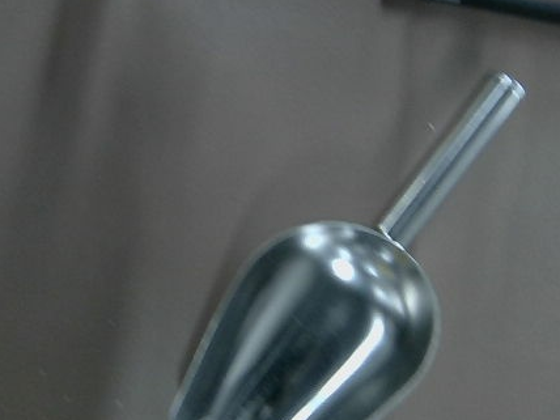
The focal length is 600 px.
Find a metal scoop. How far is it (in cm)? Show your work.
Location: (319, 339)
Endpoints: (313, 224), (435, 345)
Size in the image = sqrt((435 - 313)^2 + (345 - 224)^2) = 172 px
Actual size: about 8.1 cm
Distance = focal length * actual size / size in the image = 600 * 8.1 / 172 = 28.3 cm
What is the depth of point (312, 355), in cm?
30.1
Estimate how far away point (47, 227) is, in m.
0.325
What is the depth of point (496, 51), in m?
0.341
